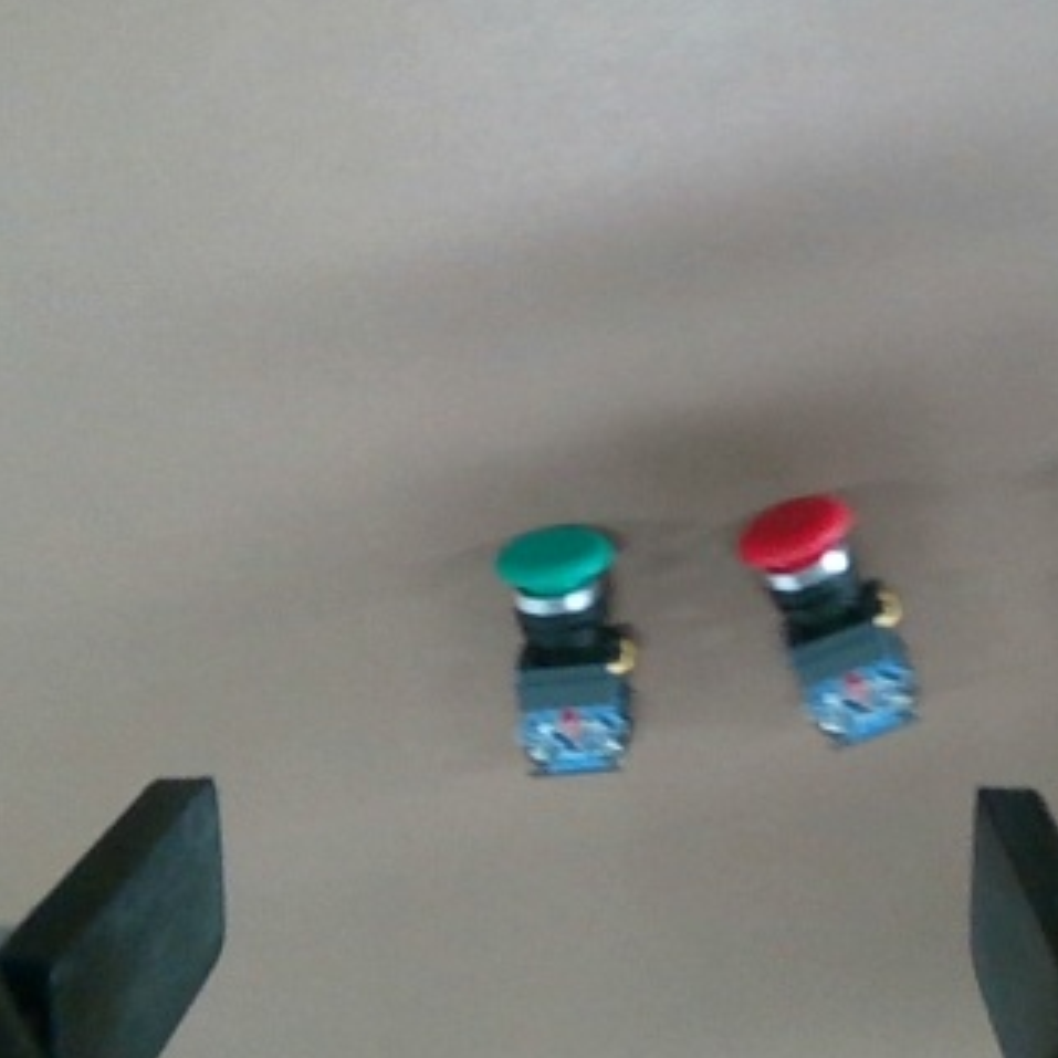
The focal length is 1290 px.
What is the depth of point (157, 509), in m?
0.443
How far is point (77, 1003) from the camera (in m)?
0.116
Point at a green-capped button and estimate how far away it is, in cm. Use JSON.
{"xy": [548, 562], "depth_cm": 42.1}
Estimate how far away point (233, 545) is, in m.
0.446
